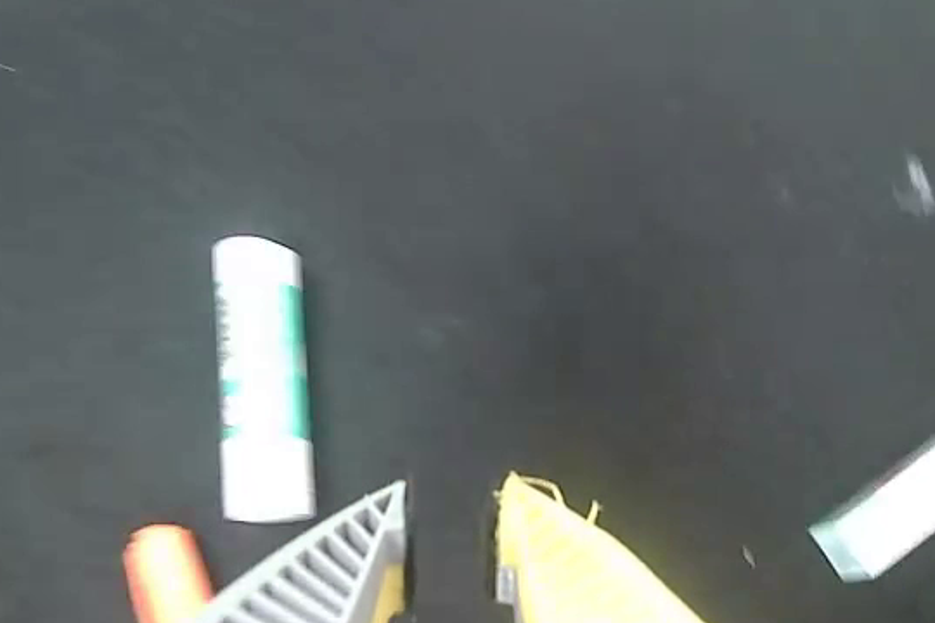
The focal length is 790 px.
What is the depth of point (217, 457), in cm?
22.4
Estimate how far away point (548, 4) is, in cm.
27.8
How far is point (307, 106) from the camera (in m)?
0.255
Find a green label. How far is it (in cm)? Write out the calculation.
Location: (262, 381)
Endpoints: (257, 238), (269, 522)
Apparent size = √((269 - 257)² + (522 - 238)²) = 284 px
Real size ≈ 7.9 cm
Distance = focal length × real size / apparent size = 790 × 7.9 / 284 = 22.0 cm
